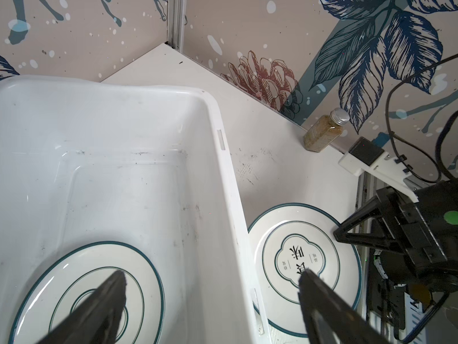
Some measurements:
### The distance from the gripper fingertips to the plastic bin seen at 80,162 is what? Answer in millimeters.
389 millimeters.

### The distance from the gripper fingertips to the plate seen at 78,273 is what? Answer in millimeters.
288 millimeters.

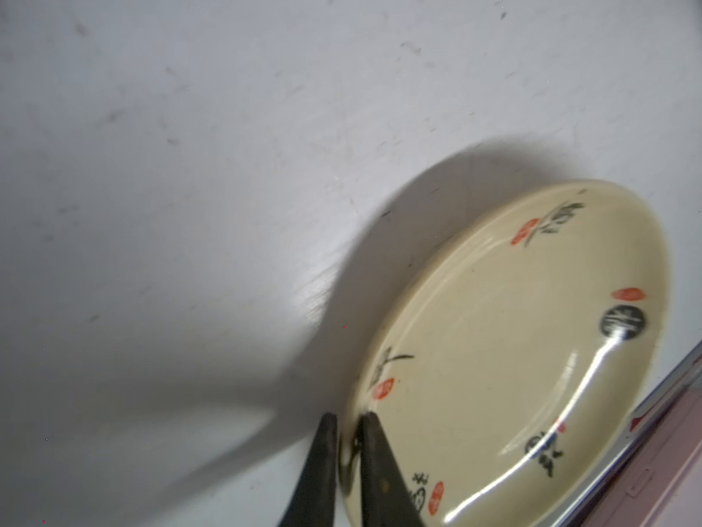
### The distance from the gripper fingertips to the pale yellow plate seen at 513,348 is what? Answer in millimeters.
76 millimeters.

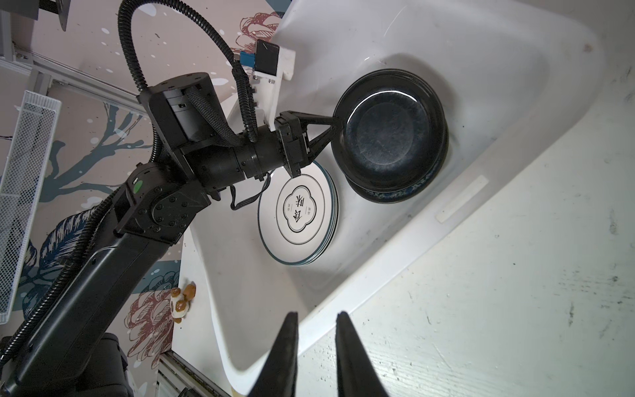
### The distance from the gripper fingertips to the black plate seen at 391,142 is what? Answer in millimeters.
269 millimeters.

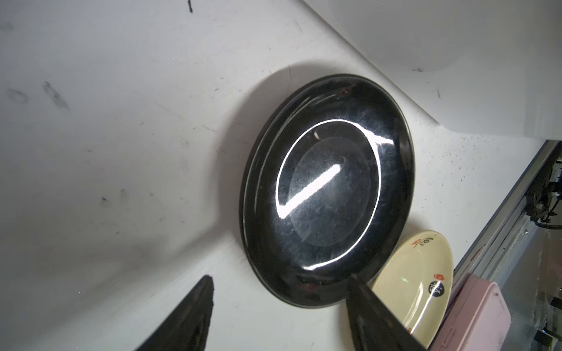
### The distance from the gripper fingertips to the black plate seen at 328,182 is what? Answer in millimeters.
74 millimeters.

